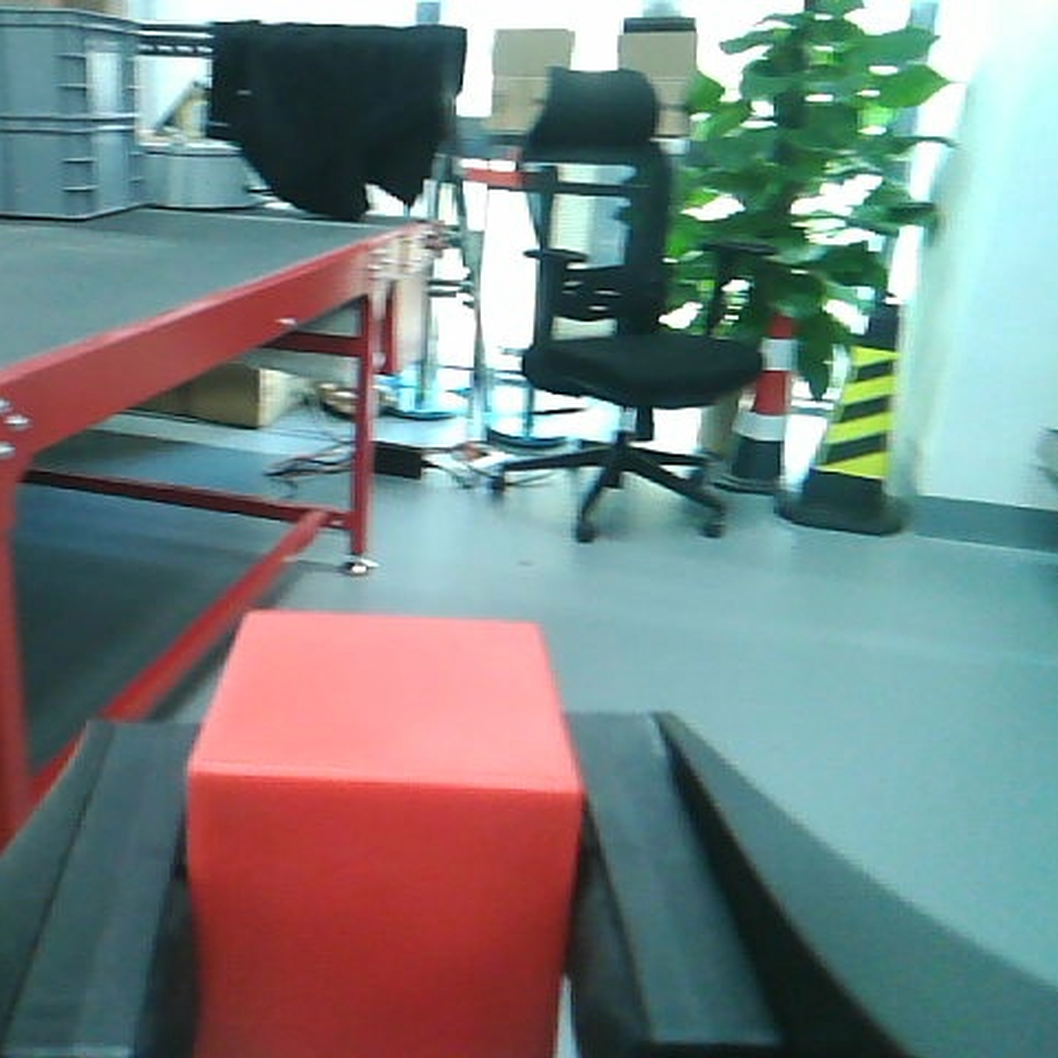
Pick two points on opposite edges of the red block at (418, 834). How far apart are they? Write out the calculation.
Actual size: about 3.1 cm
Edges: (188, 834), (578, 834)
Apparent size = 578 - 188 = 390 px
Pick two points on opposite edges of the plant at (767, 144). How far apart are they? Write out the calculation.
Actual size: about 68.8 cm
Edges: (689, 93), (898, 230)
Apparent size = sqrt((898 - 689)^2 + (230 - 93)^2) = 250 px
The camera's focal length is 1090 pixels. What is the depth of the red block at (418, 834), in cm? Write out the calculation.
Depth = focal length * actual size / apparent size = 1090 * 3.1 / 390 = 8.7 cm
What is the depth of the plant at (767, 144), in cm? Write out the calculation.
Depth = focal length * actual size / apparent size = 1090 * 68.8 / 250 = 300.0 cm
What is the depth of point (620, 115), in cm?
287.9
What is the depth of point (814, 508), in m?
2.89
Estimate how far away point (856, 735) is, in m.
1.93
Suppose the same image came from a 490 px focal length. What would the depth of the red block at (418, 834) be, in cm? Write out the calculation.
Depth = focal length * actual size / apparent size = 490 * 3.1 / 390 = 3.9 cm
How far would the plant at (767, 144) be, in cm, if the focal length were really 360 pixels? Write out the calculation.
Depth = focal length * actual size / apparent size = 360 * 68.8 / 250 = 99.1 cm
